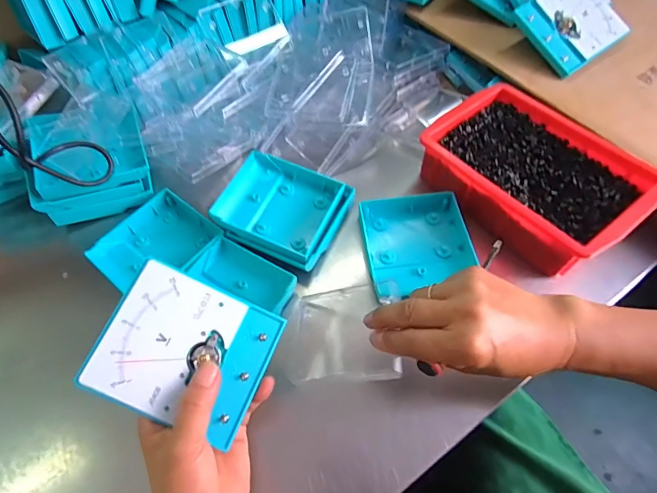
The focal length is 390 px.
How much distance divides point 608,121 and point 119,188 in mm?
543

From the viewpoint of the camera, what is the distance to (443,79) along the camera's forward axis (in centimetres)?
53.5

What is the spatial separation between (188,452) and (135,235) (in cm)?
27.4

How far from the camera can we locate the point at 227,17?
0.497 m

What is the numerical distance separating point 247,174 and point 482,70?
32.2 centimetres

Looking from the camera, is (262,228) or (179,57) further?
(179,57)

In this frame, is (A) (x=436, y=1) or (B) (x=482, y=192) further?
(A) (x=436, y=1)

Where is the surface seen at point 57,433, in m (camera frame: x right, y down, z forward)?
(-0.238, 0.163, 0.328)

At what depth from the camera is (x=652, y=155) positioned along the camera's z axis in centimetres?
40.7

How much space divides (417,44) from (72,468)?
0.616 m

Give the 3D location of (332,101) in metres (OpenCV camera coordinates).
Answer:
(0.004, -0.185, 0.501)

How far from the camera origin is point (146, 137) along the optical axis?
1.499 feet

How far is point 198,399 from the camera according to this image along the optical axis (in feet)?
0.819

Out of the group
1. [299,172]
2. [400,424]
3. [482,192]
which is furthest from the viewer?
[299,172]

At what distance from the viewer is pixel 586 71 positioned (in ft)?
1.526

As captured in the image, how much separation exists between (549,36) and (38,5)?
569mm

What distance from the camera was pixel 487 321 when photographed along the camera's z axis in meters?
0.256

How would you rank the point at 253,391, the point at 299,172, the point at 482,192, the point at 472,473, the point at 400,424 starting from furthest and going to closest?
the point at 472,473 → the point at 299,172 → the point at 482,192 → the point at 400,424 → the point at 253,391

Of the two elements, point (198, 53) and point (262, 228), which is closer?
point (262, 228)

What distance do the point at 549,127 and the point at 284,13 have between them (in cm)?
36.7

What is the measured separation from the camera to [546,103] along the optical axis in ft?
1.469

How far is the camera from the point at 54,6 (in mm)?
420

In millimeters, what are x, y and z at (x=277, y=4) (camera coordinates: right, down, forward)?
(-70, -325, 521)
